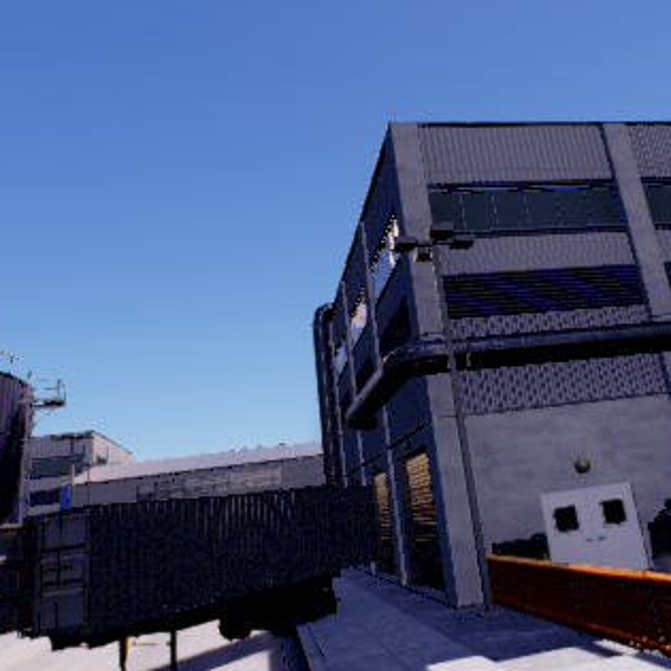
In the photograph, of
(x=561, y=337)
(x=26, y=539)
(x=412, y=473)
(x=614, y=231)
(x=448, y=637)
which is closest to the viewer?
(x=448, y=637)

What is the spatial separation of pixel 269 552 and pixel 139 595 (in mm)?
4287

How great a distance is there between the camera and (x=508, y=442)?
20387 millimetres

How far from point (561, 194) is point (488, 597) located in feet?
43.8

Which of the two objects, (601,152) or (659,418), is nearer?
(659,418)

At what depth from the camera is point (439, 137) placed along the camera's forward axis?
22.9m

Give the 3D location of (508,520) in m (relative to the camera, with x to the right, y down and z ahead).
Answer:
(5.08, 5.24, 19.81)

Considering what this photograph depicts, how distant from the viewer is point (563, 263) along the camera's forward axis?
22097 millimetres

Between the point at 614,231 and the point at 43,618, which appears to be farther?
the point at 614,231

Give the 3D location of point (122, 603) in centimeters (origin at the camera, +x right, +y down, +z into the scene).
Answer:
(-430, 549, 1559)

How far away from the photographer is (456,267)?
21.7m

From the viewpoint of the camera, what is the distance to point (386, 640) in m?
15.3

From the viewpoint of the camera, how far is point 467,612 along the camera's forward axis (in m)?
18.2

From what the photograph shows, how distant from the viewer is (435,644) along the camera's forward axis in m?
13.9

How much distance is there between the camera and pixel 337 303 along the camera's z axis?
41814mm

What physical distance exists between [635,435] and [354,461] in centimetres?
2032

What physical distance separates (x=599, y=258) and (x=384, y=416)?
426 inches

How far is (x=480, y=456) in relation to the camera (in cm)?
2021

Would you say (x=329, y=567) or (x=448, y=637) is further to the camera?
(x=329, y=567)

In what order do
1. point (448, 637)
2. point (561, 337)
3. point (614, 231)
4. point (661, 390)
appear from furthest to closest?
point (614, 231), point (661, 390), point (561, 337), point (448, 637)

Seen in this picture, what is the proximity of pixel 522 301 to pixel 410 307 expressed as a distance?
3.70 metres

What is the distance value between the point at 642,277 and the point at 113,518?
56.8 ft

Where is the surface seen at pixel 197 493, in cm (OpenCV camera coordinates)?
(-1187, 1370, 6498)
